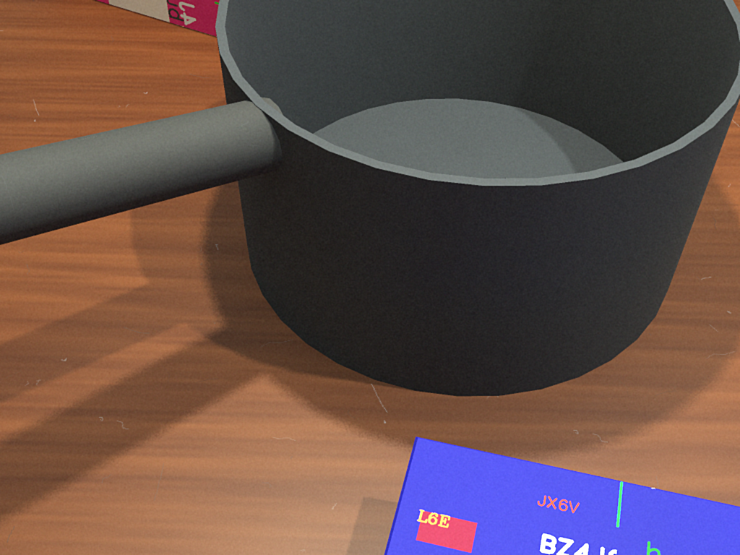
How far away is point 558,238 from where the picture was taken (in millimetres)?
281

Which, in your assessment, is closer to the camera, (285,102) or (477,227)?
(477,227)

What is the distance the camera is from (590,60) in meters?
0.405

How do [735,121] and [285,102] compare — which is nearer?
[285,102]

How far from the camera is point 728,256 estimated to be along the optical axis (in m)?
0.381

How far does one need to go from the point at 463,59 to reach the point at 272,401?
18.2 centimetres

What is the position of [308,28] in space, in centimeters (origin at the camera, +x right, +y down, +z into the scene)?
(-2.4, -9.7, 38.9)

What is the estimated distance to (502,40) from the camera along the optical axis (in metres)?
0.419

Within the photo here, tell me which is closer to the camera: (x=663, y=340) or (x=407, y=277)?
(x=407, y=277)

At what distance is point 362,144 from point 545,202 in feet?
0.535

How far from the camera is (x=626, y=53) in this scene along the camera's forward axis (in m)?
0.389

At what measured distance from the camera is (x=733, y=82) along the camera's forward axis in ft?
1.008

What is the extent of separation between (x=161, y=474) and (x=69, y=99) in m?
0.207

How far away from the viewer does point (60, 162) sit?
0.827 ft

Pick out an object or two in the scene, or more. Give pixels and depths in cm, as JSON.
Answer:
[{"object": "pot", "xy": [420, 237], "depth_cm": 28.1}]

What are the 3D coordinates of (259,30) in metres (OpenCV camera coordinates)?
(-0.040, -0.089, 0.361)

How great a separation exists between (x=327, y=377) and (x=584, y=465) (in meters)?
0.089

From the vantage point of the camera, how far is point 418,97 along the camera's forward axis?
0.441 m
